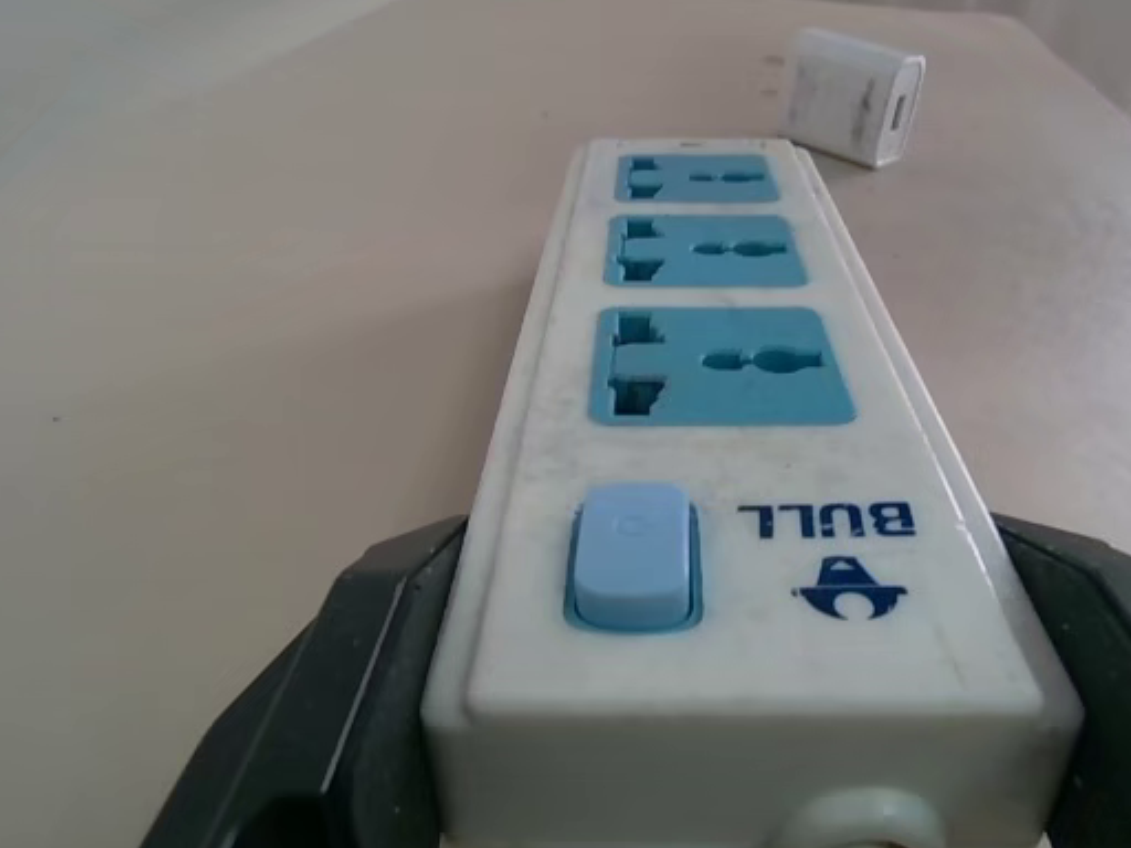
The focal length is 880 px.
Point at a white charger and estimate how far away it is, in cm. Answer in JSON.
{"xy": [849, 91], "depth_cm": 29.1}
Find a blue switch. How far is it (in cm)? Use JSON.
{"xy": [632, 573], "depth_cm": 7.8}
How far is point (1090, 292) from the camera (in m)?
0.23
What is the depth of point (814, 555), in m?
0.09
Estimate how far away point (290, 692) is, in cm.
6.5
